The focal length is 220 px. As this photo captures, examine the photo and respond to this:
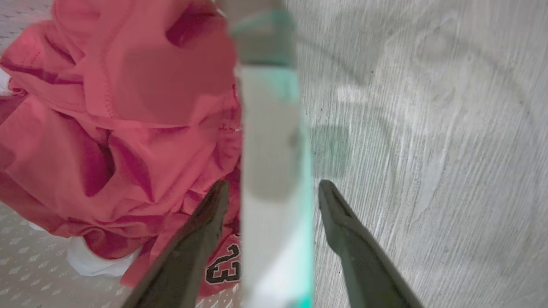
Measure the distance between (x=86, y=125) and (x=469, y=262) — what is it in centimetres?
32.4

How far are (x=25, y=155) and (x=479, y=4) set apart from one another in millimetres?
340

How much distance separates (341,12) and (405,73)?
6.2cm

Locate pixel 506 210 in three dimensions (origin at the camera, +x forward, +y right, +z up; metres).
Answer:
(0.170, 0.182, -0.044)

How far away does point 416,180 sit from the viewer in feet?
0.58

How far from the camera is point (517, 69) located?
14.3cm

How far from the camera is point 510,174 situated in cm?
16.2

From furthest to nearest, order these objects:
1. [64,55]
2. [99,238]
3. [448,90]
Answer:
[99,238], [448,90], [64,55]

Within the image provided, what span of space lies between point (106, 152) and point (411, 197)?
24.0cm

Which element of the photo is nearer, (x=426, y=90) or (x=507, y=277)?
(x=426, y=90)

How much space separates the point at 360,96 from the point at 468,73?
7.3cm

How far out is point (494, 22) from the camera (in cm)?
13.9

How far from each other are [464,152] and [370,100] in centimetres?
8.0

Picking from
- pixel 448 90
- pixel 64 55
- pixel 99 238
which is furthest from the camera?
pixel 99 238

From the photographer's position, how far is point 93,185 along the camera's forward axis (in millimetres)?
160

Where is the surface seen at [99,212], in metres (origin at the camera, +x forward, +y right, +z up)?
(0.160, -0.129, -0.043)

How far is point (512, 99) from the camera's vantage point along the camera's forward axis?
0.15m

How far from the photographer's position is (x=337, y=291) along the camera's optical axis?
0.739ft

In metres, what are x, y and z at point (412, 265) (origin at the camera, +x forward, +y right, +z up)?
(0.200, 0.124, -0.100)

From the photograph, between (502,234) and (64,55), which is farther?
(502,234)

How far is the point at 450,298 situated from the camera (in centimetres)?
20.3

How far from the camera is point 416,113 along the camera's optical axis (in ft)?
0.54
